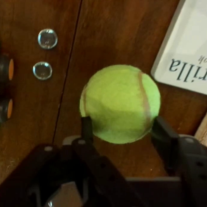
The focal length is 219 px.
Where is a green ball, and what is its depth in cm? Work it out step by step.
Position in the image: (119, 102)
Edge pixels: (101, 139), (137, 68)
Size in the image = √((137 − 101)² + (139 − 68)²) = 80 px
Real size ≈ 5.9 cm
Distance = focal length × real size / size in the image = 219 × 5.9 / 80 = 16.2 cm
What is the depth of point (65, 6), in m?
0.20
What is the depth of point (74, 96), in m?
0.24
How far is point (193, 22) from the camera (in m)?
0.21
